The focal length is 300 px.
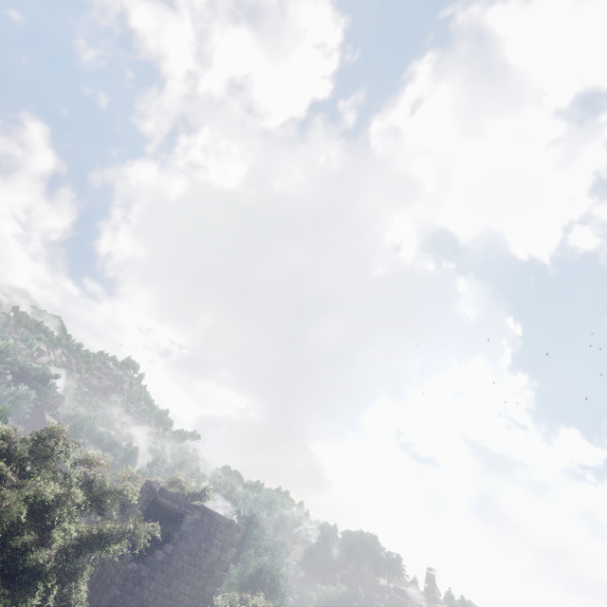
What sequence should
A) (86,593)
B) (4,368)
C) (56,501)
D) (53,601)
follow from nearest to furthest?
(56,501) → (53,601) → (86,593) → (4,368)

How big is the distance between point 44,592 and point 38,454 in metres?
4.75

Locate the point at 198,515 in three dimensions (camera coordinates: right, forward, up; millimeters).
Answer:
(-6771, 19609, -13696)

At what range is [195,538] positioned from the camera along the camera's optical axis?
1919 centimetres

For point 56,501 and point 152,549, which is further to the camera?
point 152,549

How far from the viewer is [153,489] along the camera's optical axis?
21500 mm

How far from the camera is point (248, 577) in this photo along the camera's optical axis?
29625 millimetres

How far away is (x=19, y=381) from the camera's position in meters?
70.9

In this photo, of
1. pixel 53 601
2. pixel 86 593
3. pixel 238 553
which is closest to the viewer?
pixel 53 601

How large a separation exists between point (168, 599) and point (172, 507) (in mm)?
4444

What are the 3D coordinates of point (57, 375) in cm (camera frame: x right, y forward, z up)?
(-6209, 7656, -1806)

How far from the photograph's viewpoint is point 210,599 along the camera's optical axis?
18.7 meters

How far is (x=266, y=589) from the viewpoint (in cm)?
2927

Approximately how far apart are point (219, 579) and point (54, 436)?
589 inches

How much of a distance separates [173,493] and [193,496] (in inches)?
129

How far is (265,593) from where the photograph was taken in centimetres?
2905

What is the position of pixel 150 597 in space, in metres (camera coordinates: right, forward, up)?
(-8.52, 16.88, -16.37)

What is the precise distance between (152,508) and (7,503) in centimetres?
1895

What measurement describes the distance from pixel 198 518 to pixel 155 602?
417 centimetres

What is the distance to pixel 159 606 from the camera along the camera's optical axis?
55.9ft

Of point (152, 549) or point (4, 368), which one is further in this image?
point (4, 368)

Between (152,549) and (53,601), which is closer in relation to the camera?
(53,601)

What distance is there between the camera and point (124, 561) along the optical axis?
17562mm
